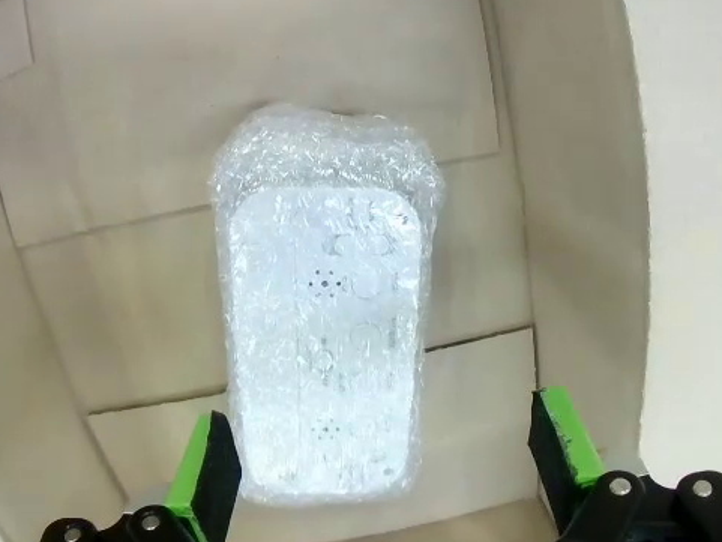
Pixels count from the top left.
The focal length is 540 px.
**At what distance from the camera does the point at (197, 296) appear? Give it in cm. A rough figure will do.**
25 centimetres

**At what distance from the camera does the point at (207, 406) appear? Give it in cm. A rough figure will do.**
27 centimetres

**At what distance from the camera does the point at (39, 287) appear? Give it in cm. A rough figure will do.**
24 centimetres

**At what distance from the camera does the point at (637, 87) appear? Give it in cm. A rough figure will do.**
13 centimetres

